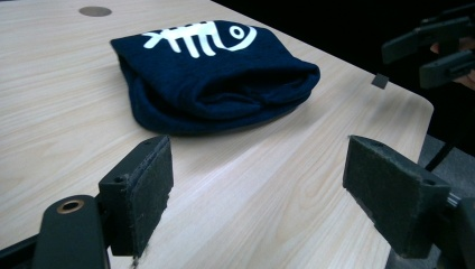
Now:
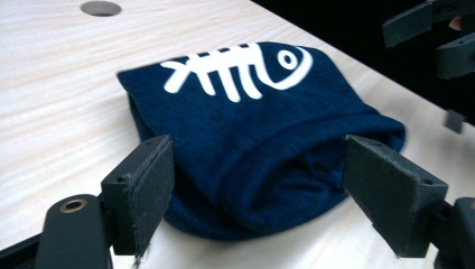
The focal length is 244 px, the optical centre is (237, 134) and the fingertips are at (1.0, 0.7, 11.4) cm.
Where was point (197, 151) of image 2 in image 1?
[166, 78]
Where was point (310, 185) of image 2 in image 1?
[245, 99]
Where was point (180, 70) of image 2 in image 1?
[156, 37]
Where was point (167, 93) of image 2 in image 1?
[145, 49]
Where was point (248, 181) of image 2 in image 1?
[196, 86]
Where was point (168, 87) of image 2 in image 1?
[146, 46]
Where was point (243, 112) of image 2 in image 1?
[201, 63]
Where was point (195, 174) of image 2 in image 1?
[163, 91]
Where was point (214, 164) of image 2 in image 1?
[177, 84]
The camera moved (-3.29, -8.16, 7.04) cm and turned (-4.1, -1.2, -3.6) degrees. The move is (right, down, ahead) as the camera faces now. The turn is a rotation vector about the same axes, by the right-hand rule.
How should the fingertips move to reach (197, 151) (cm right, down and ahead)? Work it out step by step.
Same point in image 1: (166, 78)
Lens distortion: small
Corrected for the turn = (166, 78) rotated by (4.1, 1.2, 3.6) degrees = (174, 55)
Parallax in y = 55 - 151 = -96 px
Pixels from centre = 55 - 134 = -79 px
Depth = (focal length * move down - pixels from centre * move ahead) / parallax = (244 * (-8.16) - (-79) * 7.04) / (-96) = (-1991.04 - (-556.16)) / (-96) = -1434.88 / (-96) = 14.9 cm
Right of the camera = (x - centre x) * depth / focal length = (197 - 237) * 14.9 / 244 = -2.4 cm
Down from the camera = (y - centre y) * depth / focal length = (151 - 134) * 14.9 / 244 = 1.0 cm
From the fingertips = (right, down, depth) - fingertips = (-2.4, 1.0, 14.9) - (1.0, 0.7, 11.4) = (-3.4, 0.3, 3.5) cm
Is that point where the fingertips would close? no
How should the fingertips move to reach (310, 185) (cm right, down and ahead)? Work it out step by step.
Same point in image 1: (245, 99)
Lens distortion: small
Corrected for the turn = (245, 99) rotated by (4.1, 1.2, 3.6) degrees = (253, 82)
Parallax in y = 82 - 185 = -103 px
Pixels from centre = 82 - 134 = -52 px
Depth = (focal length * move down - pixels from centre * move ahead) / parallax = (244 * (-8.16) - (-52) * 7.04) / (-103) = (-1991.04 - (-366.08)) / (-103) = -1624.96 / (-103) = 15.8 cm
Right of the camera = (x - centre x) * depth / focal length = (310 - 237) * 15.8 / 244 = 4.7 cm
Down from the camera = (y - centre y) * depth / focal length = (185 - 134) * 15.8 / 244 = 3.3 cm
From the fingertips = (right, down, depth) - fingertips = (4.7, 3.3, 15.8) - (1.0, 0.7, 11.4) = (3.7, 2.6, 4.4) cm
Is that point where the fingertips would close? no
